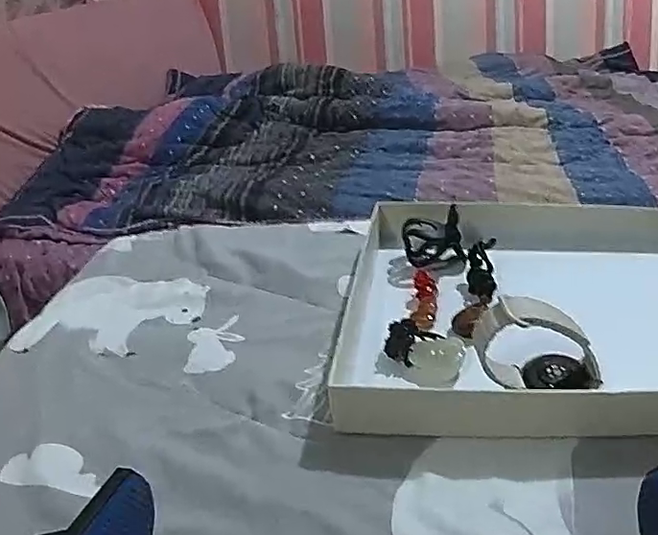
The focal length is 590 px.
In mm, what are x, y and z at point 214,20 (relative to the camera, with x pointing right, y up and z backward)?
(-616, 1286, -2869)

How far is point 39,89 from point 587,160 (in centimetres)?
159.1

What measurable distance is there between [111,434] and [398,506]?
0.576 ft

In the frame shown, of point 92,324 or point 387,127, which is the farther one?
point 387,127

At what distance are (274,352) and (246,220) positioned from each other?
87.0cm

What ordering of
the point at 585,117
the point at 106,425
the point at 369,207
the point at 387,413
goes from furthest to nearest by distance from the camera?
1. the point at 585,117
2. the point at 369,207
3. the point at 106,425
4. the point at 387,413

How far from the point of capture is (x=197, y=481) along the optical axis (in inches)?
11.46

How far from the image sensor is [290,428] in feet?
1.058

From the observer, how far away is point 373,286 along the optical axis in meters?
0.452

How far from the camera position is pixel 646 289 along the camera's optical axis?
409 mm

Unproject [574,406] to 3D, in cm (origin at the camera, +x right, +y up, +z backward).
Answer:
(12.4, -7.0, -27.7)

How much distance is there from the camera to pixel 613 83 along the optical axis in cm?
207.6

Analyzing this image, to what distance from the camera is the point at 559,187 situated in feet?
3.753

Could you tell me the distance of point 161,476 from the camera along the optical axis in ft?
0.972

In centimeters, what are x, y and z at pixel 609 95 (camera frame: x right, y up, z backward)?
(99.1, 63.9, -190.1)

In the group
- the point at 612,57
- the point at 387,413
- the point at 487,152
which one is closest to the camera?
the point at 387,413

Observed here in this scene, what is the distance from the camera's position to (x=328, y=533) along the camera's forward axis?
25.7 cm

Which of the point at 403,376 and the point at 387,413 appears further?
the point at 403,376

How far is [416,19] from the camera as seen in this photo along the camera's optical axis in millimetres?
2685

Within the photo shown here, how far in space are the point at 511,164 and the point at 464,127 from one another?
0.333 meters

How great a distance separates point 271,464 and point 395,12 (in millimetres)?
2766

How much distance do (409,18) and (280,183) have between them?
1.812 meters

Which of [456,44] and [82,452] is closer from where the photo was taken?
[82,452]
